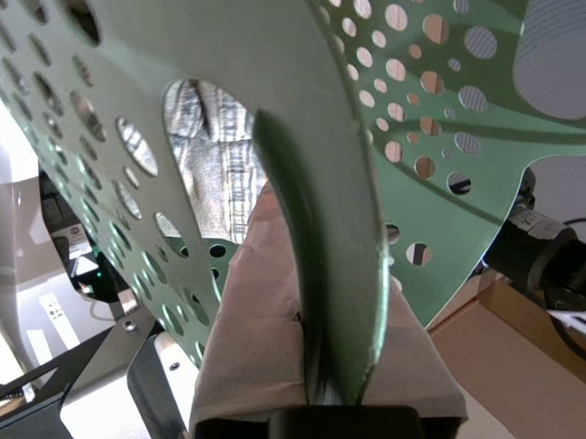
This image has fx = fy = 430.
Q: Say which is more distant from the camera: the spot at pixel (x=529, y=254) or the spot at pixel (x=48, y=238).
A: The spot at pixel (x=48, y=238)
Q: Work out how far the spot at pixel (x=535, y=273) is from the camera's viewpoint. Measure in cm. Roughly is fine.
A: Approx. 45 cm
Q: please estimate depth for the spot at pixel (x=48, y=330)
Measure in cm. Roughly is fine.
A: Approx. 69 cm
Q: Tell me how far into the scene the spot at pixel (x=32, y=347) sits, measured from the camera. Measure in cm. Roughly is fine.
A: Approx. 69 cm
Q: From the camera, how far is the spot at pixel (x=86, y=273) in cm? Roughly is fine.
A: Approx. 72 cm
Q: How far into the scene is the spot at pixel (x=91, y=254), counting from the camera in cm? Roughly is fine.
A: Approx. 71 cm
